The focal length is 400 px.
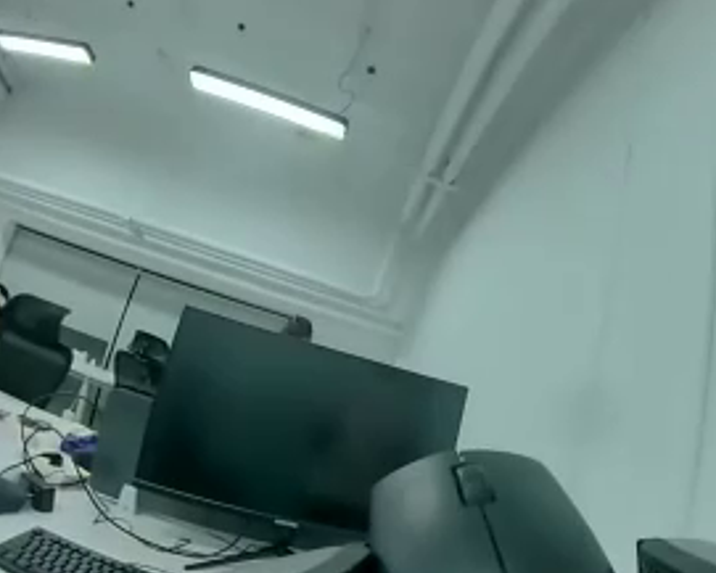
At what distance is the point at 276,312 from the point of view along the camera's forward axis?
4.067 m

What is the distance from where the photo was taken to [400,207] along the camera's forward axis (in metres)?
4.026

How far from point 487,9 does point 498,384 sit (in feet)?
7.444

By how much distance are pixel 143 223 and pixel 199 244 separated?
57.3 centimetres

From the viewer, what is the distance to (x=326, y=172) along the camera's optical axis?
13.175 ft

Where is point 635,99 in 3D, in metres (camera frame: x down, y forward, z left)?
(-0.660, 1.050, -0.837)

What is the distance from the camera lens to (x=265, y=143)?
3977 mm

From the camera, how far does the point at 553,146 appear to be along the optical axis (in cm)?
173.6

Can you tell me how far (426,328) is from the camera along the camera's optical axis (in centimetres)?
328.0

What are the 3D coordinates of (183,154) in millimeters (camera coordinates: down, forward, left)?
(-1256, 3942, 1689)

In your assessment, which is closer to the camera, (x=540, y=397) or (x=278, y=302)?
(x=540, y=397)

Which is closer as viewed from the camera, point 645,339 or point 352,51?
point 645,339

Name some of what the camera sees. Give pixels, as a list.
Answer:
- keyboard (77, 569)

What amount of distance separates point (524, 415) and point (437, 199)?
2459mm

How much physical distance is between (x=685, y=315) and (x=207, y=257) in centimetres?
386.5

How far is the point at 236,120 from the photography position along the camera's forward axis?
3914mm

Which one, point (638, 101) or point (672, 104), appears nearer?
point (672, 104)

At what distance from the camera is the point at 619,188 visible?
961mm
